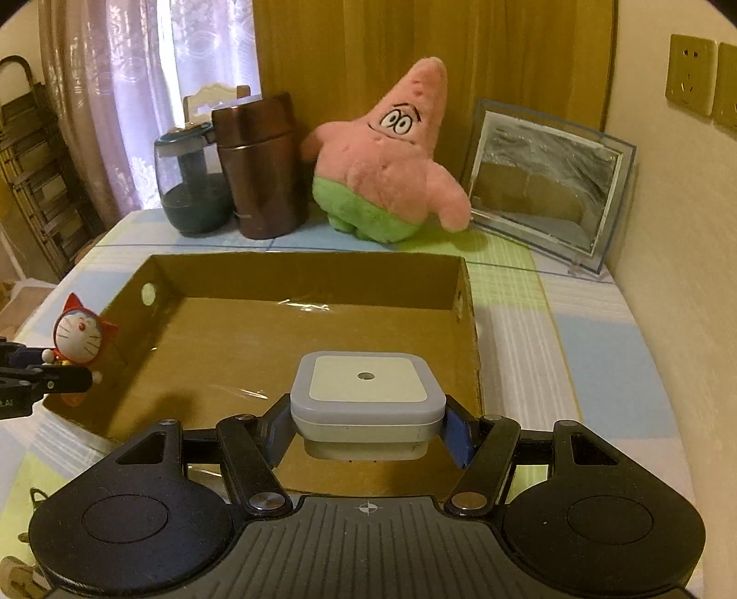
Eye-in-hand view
Prompt: In this picture, how far from the camera is the spot at pixel x=117, y=219? Give it in centimetres.
Response: 158.5 centimeters

Prompt: Depth-wise, the spot at pixel x=224, y=359 or the spot at pixel x=114, y=126: which comes first?
Response: the spot at pixel x=224, y=359

Prompt: Given 14 centimeters, is the spot at pixel x=420, y=337 nearer the camera than that? Write 1 for yes and 0 for no.
Response: 0

Prompt: I'm trying to tell which is farther from the camera, the spot at pixel x=249, y=76 or the spot at pixel x=532, y=69.
Response: the spot at pixel x=249, y=76

Prompt: Report the depth value at the spot at pixel x=393, y=26. Give it in centimetres.
Response: 32.2 centimeters

